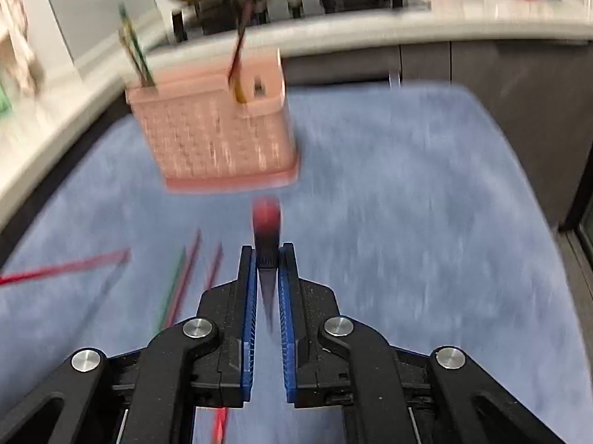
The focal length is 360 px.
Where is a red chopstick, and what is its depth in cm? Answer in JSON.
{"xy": [116, 257], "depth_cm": 39.8}
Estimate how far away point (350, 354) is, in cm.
6.7
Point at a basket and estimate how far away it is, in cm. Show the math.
Position in the image: (209, 142)
Edges: (200, 64), (223, 189)
Span in the image = √((223 - 200)² + (189 - 64)²) = 127 px
Real span ≈ 16.2 cm
Distance = focal length × real span / span in the image = 360 × 16.2 / 127 = 45.9 cm
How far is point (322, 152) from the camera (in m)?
0.482
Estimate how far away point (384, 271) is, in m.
0.314
